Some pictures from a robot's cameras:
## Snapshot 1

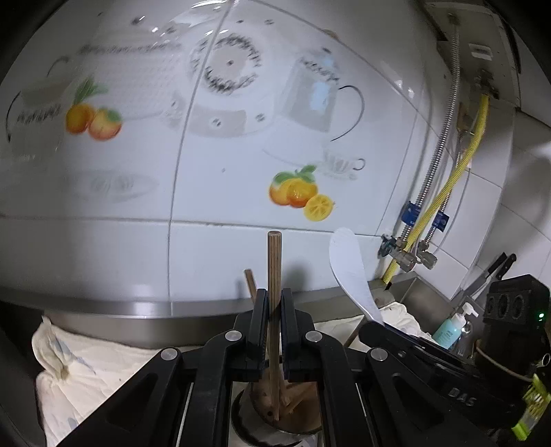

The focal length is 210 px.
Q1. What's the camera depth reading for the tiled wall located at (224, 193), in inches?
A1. about 8.1 inches

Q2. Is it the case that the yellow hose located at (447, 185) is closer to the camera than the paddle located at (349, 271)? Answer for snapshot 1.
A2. nope

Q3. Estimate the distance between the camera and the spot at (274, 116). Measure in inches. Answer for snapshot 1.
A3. about 7.3 inches

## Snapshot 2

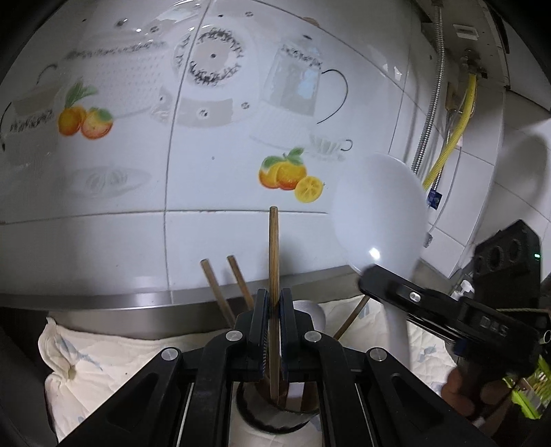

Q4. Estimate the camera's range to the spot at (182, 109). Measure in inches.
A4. about 6.0 inches

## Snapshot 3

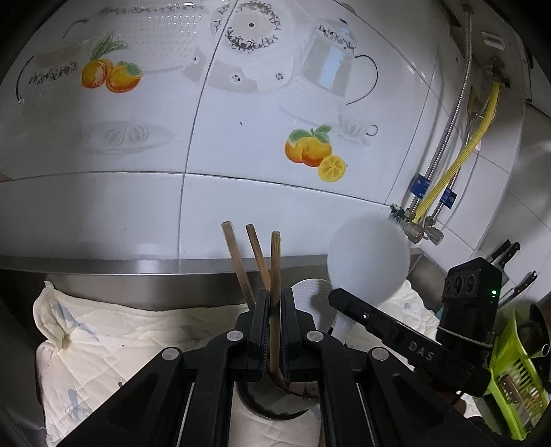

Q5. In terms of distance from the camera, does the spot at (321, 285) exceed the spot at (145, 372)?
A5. yep

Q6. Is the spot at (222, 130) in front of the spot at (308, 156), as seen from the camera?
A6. yep

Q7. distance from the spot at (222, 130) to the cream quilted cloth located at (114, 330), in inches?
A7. about 11.1 inches

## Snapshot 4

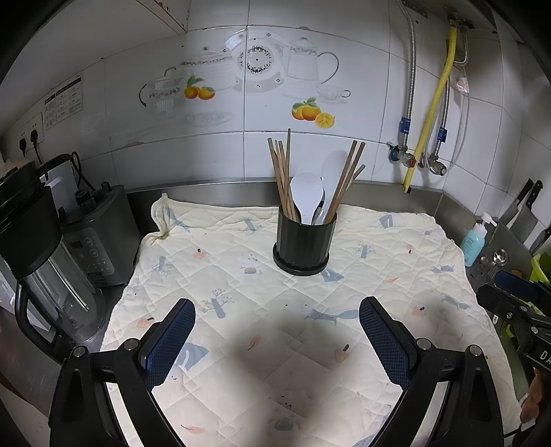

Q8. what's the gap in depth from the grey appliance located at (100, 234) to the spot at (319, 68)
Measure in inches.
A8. about 2.6 inches

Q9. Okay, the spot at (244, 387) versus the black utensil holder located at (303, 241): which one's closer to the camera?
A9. the spot at (244, 387)

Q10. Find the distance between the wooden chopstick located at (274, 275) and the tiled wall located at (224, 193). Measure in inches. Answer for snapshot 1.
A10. about 5.0 inches

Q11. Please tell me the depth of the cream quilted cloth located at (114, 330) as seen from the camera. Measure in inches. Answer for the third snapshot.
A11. about 8.0 inches

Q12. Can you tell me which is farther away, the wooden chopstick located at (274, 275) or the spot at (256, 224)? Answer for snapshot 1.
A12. the spot at (256, 224)

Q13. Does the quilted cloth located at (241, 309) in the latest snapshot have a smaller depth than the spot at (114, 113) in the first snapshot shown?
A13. nope

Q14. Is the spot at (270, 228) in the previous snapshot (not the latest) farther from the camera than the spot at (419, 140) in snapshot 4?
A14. nope

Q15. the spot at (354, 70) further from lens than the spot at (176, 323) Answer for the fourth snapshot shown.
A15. yep

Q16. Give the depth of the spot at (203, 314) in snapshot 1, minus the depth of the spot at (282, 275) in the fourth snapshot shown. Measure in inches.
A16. -5.9 inches

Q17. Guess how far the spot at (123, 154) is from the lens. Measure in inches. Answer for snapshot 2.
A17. about 5.7 inches

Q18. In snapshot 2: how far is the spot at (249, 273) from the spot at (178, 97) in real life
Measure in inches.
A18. about 9.4 inches

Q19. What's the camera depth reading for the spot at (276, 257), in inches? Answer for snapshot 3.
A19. about 5.4 inches

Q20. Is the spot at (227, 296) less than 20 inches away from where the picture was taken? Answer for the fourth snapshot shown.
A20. yep

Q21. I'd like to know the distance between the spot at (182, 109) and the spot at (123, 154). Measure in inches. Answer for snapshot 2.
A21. about 2.7 inches

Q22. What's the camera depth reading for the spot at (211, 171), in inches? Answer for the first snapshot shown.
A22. about 7.4 inches

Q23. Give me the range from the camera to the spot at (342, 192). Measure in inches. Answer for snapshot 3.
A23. about 11.4 inches

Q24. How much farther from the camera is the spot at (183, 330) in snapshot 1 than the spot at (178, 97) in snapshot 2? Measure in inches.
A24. 3.4 inches

